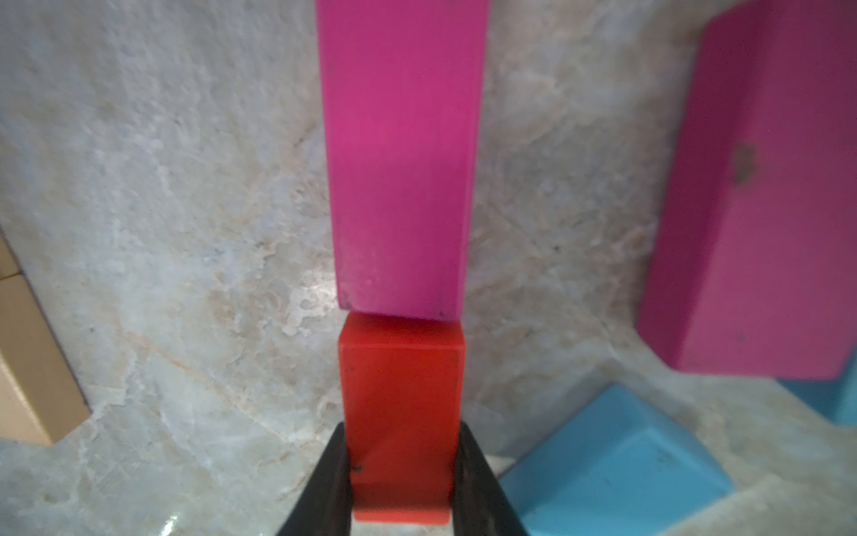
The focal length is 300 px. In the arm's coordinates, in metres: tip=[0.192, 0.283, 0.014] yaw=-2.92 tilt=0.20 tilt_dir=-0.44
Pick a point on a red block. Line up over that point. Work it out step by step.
Red block: at (401, 408)
Going straight down, the gripper lands at: (411, 439)
Gap right in the picture: about -0.001 m
Gap up in the picture: about 0.024 m
Picture right, in the arm's axes = (cos(yaw), sin(yaw)) = (cos(-2.92), sin(-2.92)) = (-0.976, -0.220)
Picture up, in the arm's axes = (-sin(yaw), cos(yaw)) = (0.220, -0.976)
Move = gap right * picture right + gap up * picture up = -0.001 * (-0.976, -0.220) + 0.024 * (0.220, -0.976) = (0.006, -0.023) m
New position = tip + move = (0.192, 0.283) + (0.006, -0.023) = (0.198, 0.260) m
Distance to move = sqrt(0.006^2 + (-0.023)^2) = 0.024 m
Lined up before moving (within 0.02 m)? 0.024 >= 0.02, so no
